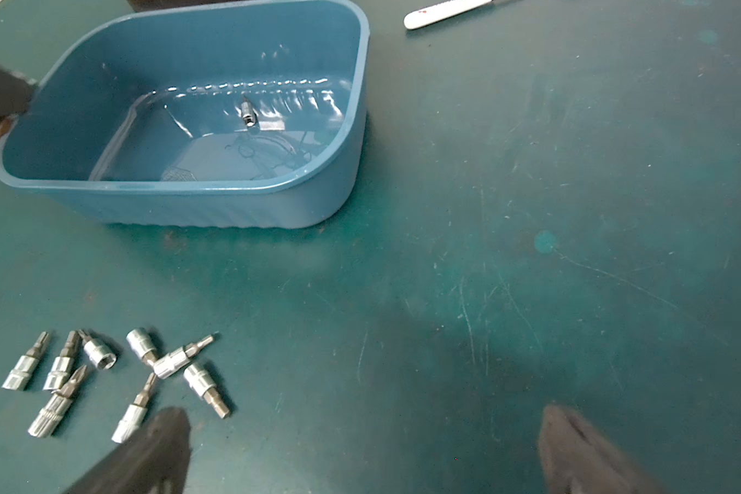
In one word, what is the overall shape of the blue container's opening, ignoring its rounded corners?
Rectangular
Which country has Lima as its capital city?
Peru
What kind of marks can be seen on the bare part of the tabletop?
Thin, light scratches
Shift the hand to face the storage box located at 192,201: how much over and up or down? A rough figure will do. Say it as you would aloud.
left by one hundred two millimetres, up by one millimetre
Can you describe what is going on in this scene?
A blue plastic container sits on a dark green, worn surface with one small metal piece inside it. Several similar silver metal bits lie in a loose group at the lower left, and part of a white-handled object shows at the top. Dark, blurry gripper tips are visible along the bottom edge.
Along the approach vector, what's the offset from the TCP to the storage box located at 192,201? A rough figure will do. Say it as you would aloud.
one hundred forty millimetres
